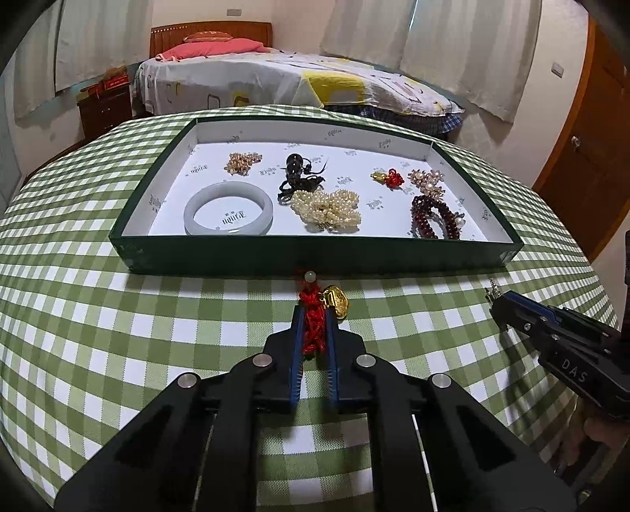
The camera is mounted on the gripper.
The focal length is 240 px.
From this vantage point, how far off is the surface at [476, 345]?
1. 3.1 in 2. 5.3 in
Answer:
2. 5.3 in
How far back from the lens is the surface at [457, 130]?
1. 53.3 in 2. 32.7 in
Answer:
1. 53.3 in
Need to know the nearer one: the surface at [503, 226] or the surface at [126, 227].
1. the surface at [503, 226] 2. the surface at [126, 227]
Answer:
2. the surface at [126, 227]
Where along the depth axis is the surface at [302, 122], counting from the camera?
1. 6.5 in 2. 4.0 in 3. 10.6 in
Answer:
3. 10.6 in
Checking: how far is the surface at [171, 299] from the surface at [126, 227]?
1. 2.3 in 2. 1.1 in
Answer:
1. 2.3 in
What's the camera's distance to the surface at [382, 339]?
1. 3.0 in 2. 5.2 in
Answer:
2. 5.2 in
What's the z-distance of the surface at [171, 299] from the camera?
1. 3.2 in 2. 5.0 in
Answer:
2. 5.0 in
